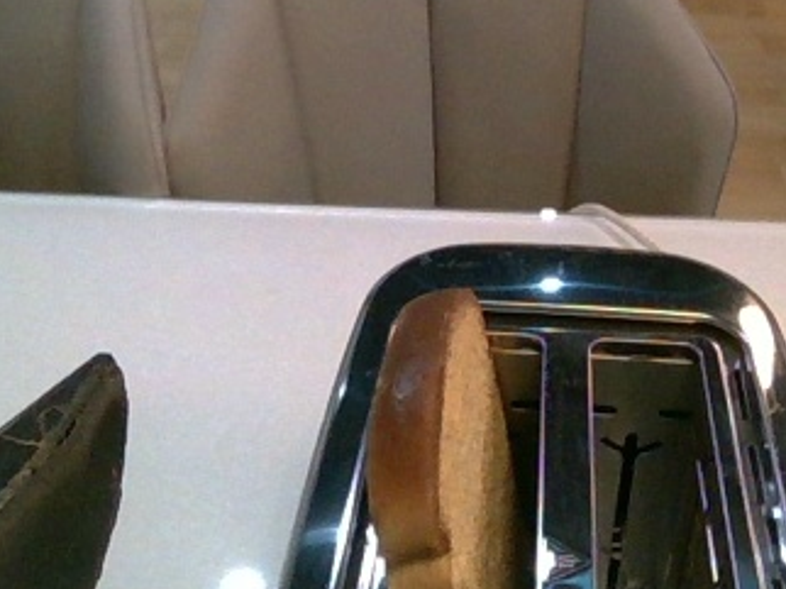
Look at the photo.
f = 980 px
- lateral move to align with the bread near (440,477): 9 mm to the left
